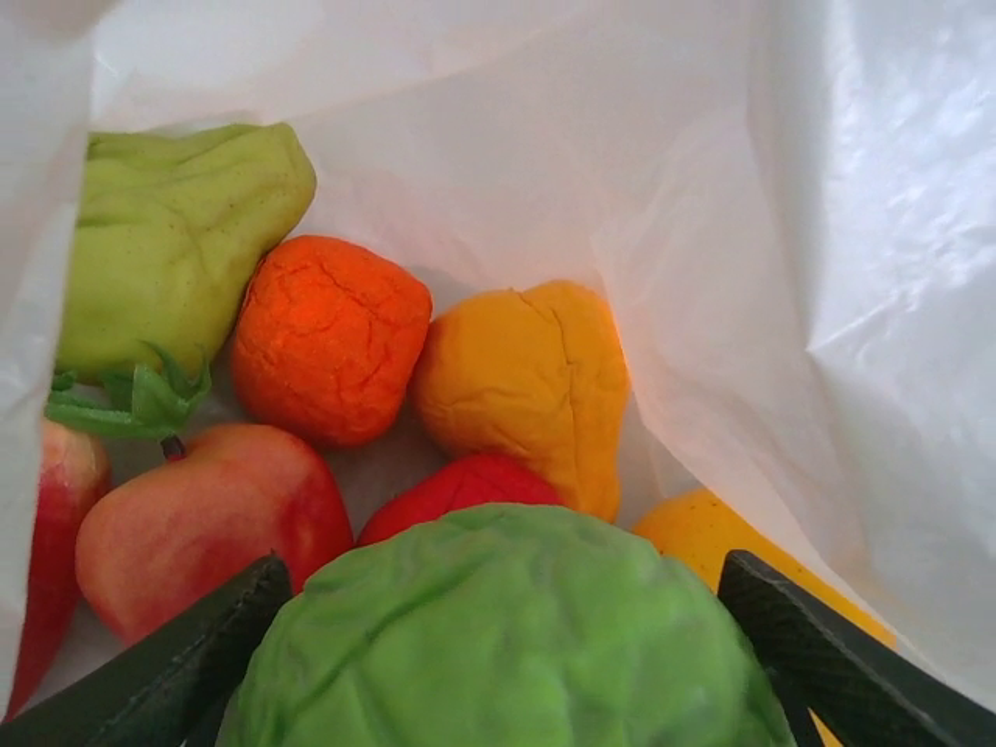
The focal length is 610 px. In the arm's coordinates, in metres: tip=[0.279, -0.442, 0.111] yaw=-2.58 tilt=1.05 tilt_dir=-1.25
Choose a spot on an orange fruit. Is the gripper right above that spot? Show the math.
Orange fruit: at (327, 335)
Spot straight below the gripper: (504, 586)
Gap right in the picture: about -0.030 m
Gap up in the picture: about 0.069 m
Picture right, in the arm's axes = (cos(yaw), sin(yaw)) = (cos(-2.58), sin(-2.58)) = (-0.846, -0.533)
Picture up, in the arm's axes = (-sin(yaw), cos(yaw)) = (0.533, -0.846)
Move = gap right * picture right + gap up * picture up = -0.030 * (-0.846, -0.533) + 0.069 * (0.533, -0.846) = (0.062, -0.042) m
Goal = tip + move = (0.279, -0.442) + (0.062, -0.042) = (0.341, -0.484) m
Length of the move = sqrt(0.062^2 + (-0.042)^2) = 0.075 m
Lined up (within 0.02 m)? 0.075 >= 0.02, so no
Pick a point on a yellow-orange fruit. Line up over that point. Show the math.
Yellow-orange fruit: at (529, 389)
Spot straight below the gripper: (504, 586)
Gap right in the picture: about 0.026 m
Gap up in the picture: about 0.062 m
Picture right, in the arm's axes = (cos(yaw), sin(yaw)) = (cos(-2.58), sin(-2.58)) = (-0.846, -0.533)
Picture up, in the arm's axes = (-sin(yaw), cos(yaw)) = (0.533, -0.846)
Move = gap right * picture right + gap up * picture up = 0.026 * (-0.846, -0.533) + 0.062 * (0.533, -0.846) = (0.011, -0.066) m
Goal = tip + move = (0.279, -0.442) + (0.011, -0.066) = (0.290, -0.508) m
Length of the move = sqrt(0.011^2 + (-0.066)^2) = 0.067 m
Lined up already (within 0.02 m)? 0.067 >= 0.02, so no
